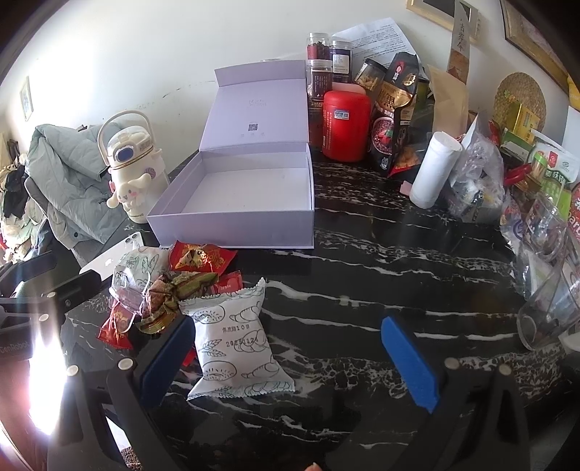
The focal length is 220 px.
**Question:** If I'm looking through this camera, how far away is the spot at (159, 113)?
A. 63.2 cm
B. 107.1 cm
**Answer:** A

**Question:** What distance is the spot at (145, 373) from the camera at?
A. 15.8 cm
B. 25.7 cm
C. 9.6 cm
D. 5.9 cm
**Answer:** D

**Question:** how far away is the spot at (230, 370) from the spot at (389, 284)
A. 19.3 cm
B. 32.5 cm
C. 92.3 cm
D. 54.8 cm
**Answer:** A

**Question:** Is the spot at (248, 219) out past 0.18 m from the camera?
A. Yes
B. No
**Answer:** A

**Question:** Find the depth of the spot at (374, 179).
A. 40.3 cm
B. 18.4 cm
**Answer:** A

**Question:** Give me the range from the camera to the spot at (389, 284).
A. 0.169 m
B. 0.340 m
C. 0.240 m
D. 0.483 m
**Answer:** C

